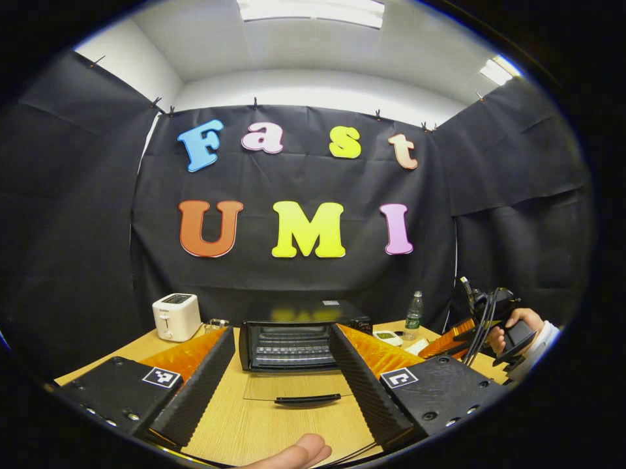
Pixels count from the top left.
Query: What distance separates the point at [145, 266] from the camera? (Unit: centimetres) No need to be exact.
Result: 74 centimetres
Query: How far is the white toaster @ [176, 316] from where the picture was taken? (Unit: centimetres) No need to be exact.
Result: 50 centimetres
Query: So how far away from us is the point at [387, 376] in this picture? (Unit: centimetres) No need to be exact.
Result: 7 centimetres
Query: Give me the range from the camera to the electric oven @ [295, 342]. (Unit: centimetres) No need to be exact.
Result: 57 centimetres
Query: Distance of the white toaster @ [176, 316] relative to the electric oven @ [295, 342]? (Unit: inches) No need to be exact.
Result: 15 inches
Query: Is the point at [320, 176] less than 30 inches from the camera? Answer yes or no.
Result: No
